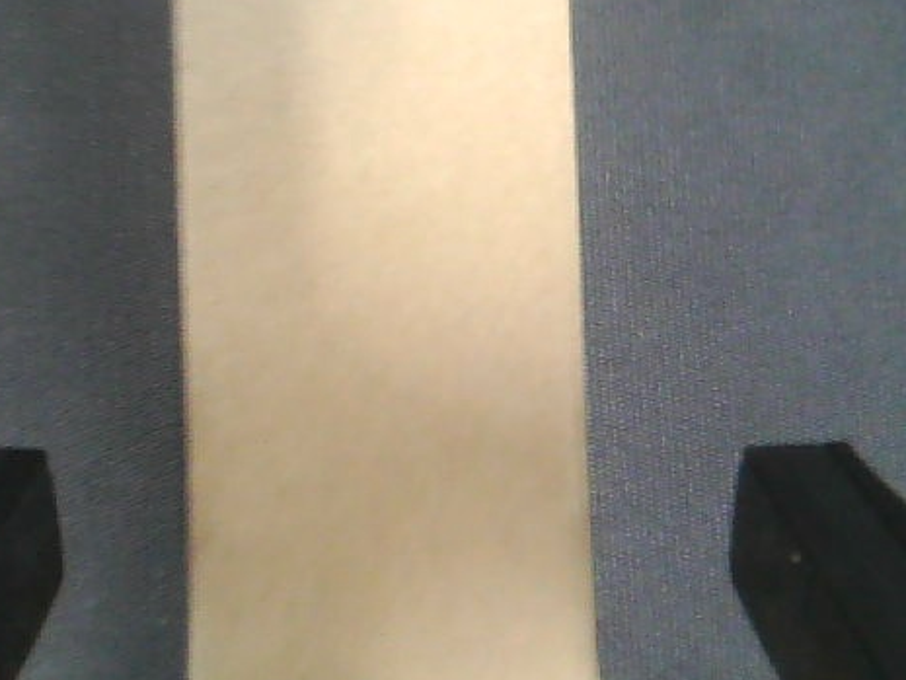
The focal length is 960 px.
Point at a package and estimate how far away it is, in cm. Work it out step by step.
Position in the image: (375, 197)
Edge pixels: (181, 279), (579, 270)
Size in pixels = sqrt((579 - 181)^2 + (279 - 270)^2) = 398 px
Physical size ≈ 5.1 cm
Distance = focal length * physical size / size in pixels = 960 * 5.1 / 398 = 12.3 cm
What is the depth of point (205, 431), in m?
0.119
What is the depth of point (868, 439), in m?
0.280
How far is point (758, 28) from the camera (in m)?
0.282
